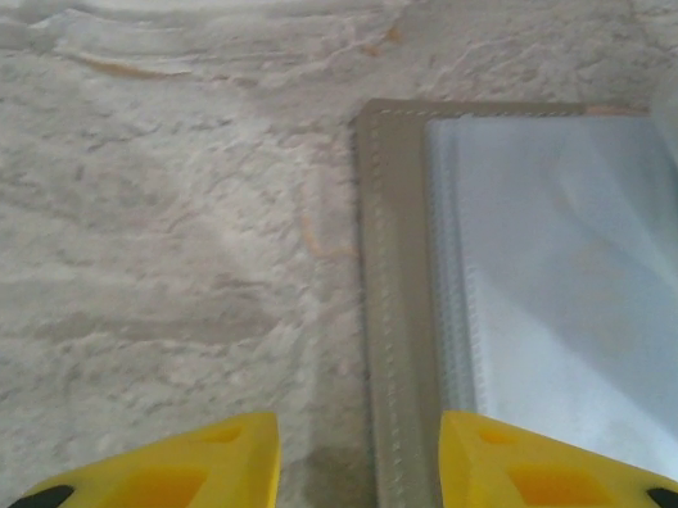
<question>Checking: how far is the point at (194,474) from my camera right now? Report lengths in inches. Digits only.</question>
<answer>2.8</answer>
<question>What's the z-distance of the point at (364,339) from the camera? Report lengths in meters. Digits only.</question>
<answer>0.113</answer>
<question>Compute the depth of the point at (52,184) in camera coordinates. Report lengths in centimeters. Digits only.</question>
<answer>10.6</answer>
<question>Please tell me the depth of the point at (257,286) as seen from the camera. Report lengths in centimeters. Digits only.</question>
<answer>11.1</answer>
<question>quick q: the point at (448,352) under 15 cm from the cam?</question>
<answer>yes</answer>
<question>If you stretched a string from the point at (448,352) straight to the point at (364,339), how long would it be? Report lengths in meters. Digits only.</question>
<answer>0.020</answer>
